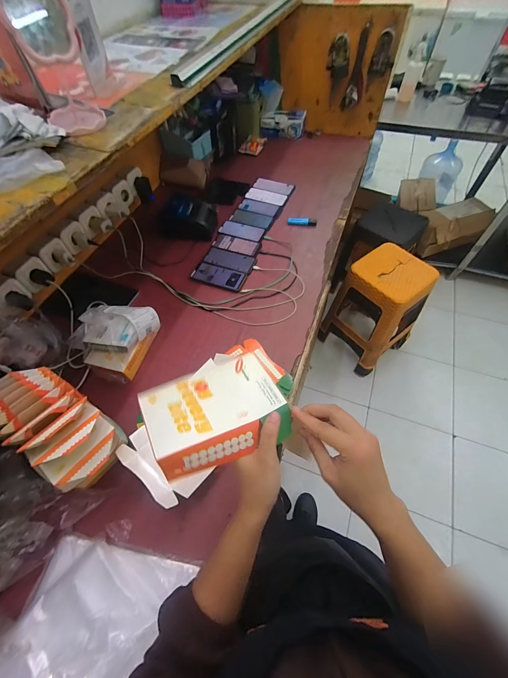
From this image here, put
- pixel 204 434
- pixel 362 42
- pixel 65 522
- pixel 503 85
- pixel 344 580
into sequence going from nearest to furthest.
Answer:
pixel 204 434 → pixel 344 580 → pixel 65 522 → pixel 362 42 → pixel 503 85

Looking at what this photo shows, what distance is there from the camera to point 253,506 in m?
0.283

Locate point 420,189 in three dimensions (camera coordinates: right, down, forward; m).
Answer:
(1.211, -1.084, 2.016)

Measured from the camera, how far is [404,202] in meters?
2.041

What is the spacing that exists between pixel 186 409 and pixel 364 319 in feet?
5.301

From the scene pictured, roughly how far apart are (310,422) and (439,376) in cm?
156.8

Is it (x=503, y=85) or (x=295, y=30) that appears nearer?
(x=295, y=30)

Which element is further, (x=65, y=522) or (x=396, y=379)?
(x=396, y=379)

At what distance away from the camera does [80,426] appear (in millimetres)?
438

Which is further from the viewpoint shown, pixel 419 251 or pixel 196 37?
pixel 419 251

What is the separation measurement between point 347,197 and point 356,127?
559mm

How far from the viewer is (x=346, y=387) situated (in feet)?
5.525

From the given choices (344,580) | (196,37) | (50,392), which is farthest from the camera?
(196,37)

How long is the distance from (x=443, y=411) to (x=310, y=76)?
180.4cm

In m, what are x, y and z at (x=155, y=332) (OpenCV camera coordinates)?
(-0.274, -0.018, 0.770)

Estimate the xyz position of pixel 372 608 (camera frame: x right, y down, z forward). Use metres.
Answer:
(0.148, 0.336, 0.347)

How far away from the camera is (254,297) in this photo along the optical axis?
84.6 centimetres

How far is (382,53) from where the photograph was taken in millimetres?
1149

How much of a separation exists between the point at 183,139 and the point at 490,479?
2.048 metres

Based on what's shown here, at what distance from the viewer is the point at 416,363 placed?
156.4cm

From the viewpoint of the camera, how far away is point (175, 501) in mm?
508

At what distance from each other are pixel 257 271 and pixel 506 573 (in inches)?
65.27

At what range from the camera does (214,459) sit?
0.276m
